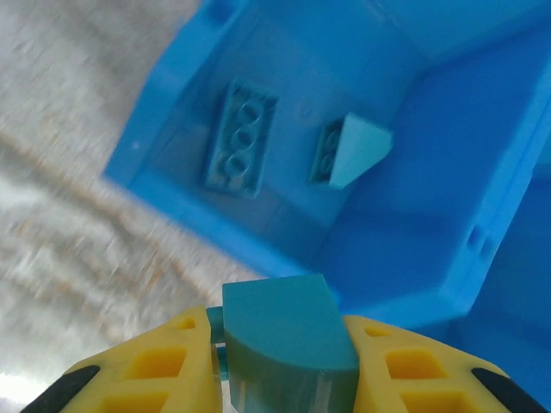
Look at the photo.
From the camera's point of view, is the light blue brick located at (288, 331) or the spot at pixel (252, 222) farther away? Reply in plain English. The spot at pixel (252, 222) is further away.
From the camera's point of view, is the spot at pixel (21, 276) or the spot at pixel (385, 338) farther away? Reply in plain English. The spot at pixel (21, 276) is further away.
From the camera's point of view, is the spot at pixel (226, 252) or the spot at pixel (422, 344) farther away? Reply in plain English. The spot at pixel (226, 252) is further away.
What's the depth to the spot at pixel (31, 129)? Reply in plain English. Approximately 0.181 m.
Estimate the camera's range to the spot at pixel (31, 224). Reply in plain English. 0.182 m or so.
